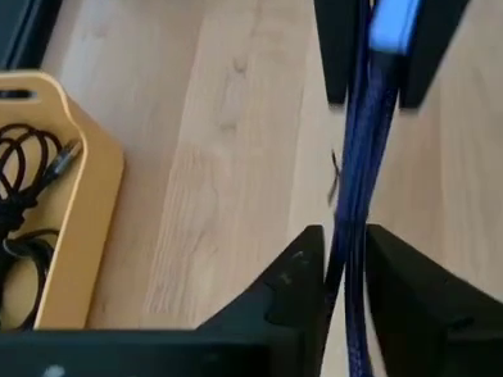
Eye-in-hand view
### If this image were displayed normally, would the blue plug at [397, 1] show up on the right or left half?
Right.

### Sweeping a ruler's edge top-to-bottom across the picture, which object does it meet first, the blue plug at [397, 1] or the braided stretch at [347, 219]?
The blue plug.

